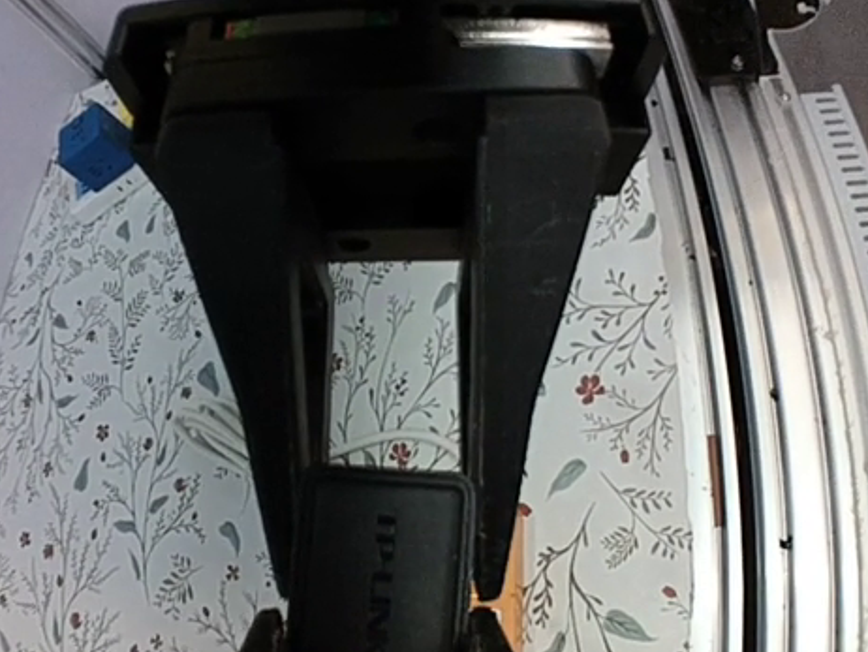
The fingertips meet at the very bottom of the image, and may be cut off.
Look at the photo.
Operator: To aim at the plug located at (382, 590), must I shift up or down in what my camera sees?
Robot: Up
